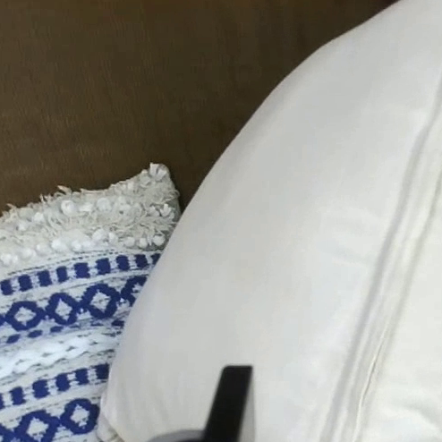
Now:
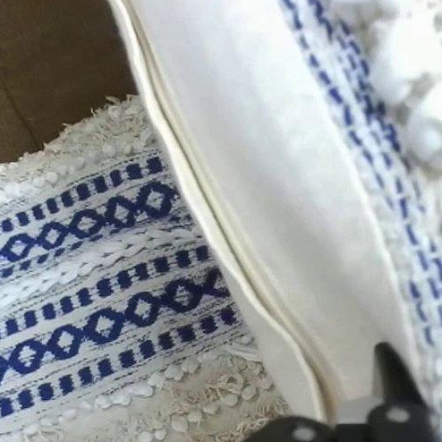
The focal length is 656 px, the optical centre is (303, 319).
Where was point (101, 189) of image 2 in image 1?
[45, 282]
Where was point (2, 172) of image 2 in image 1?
out of view
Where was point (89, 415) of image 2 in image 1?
out of view
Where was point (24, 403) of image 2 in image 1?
out of view
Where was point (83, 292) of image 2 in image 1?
[17, 390]
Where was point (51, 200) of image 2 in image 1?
out of view
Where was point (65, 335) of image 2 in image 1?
out of view
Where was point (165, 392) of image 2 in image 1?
out of view
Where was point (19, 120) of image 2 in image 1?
out of view
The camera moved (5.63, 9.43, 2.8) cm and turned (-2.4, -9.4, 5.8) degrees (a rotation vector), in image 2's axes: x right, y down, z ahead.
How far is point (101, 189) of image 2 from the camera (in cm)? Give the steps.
Same point in image 1: (45, 282)
Lens distortion: small
With the camera's turn undone = (45, 282) rotated by (2.4, 9.4, -5.8) degrees = (159, 277)
Parallax in y = 277 - 189 = 88 px
Pixels from centre = 277 - 319 = -42 px
Depth = (focal length × move down - pixels from centre × move ahead) / parallax = (656 × 9.43 - (-42) × 2.8) / 88 = (6186.08 - (-117.6)) / 88 = 6303.68 / 88 = 71.6 cm
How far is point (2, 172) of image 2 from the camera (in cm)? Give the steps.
Same point in image 1: out of view, so can't triangulate
Depth by eye ≈ 75.1 cm
